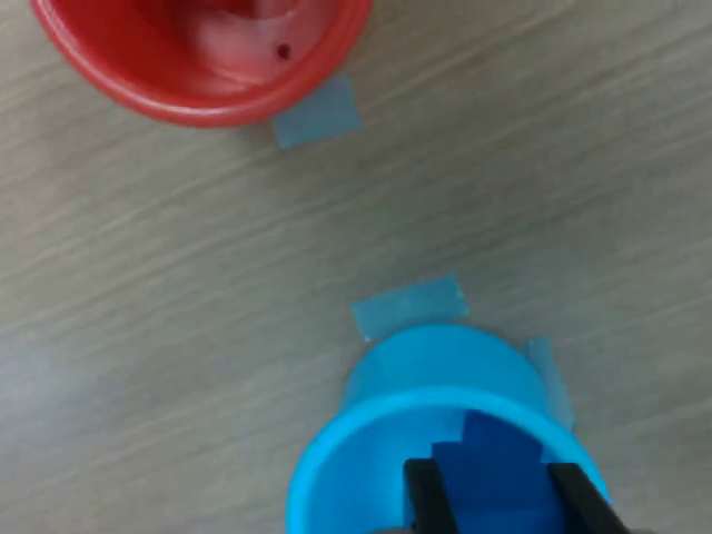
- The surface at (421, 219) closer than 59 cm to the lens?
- Yes
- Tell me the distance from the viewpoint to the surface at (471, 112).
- Roughly 24.4 cm
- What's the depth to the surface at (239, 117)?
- Roughly 18.1 cm
